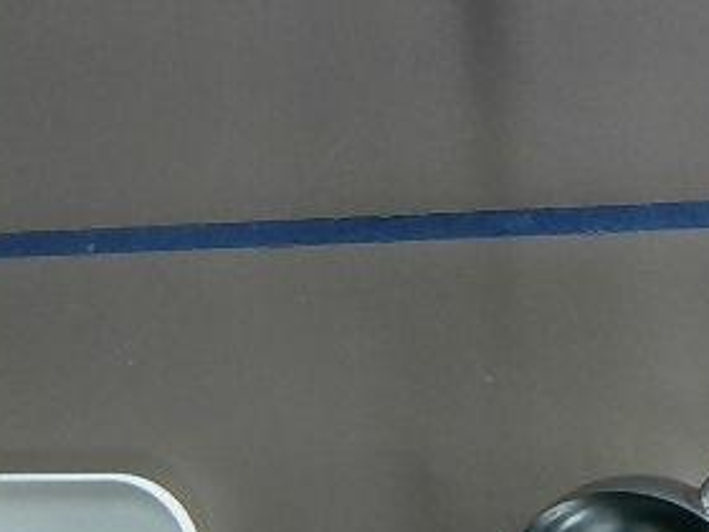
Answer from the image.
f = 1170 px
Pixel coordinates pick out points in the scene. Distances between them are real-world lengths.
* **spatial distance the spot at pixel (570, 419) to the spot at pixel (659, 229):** 7.6cm
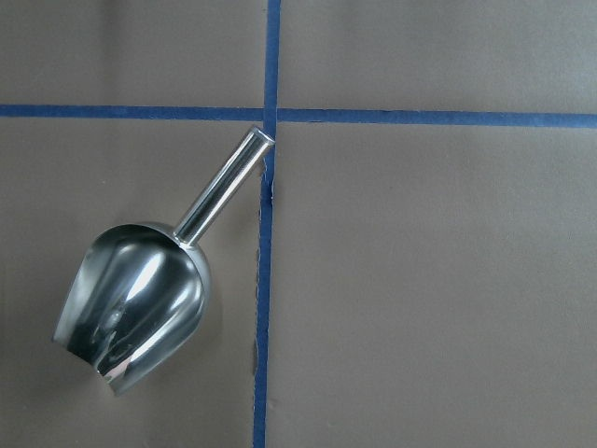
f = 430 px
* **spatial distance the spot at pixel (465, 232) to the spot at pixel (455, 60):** 13.0cm
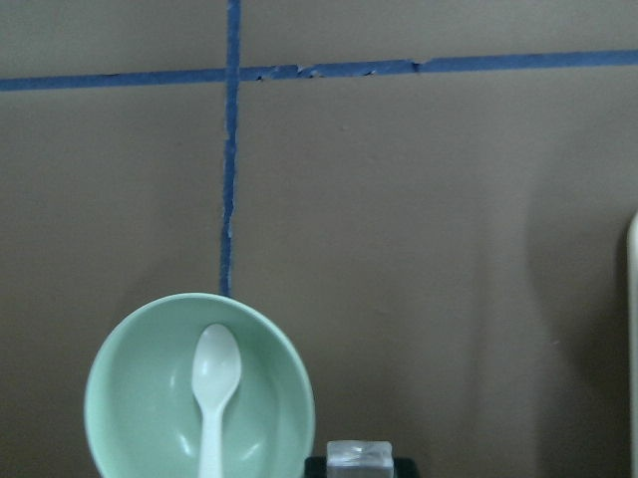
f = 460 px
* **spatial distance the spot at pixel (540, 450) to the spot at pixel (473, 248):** 13.1cm
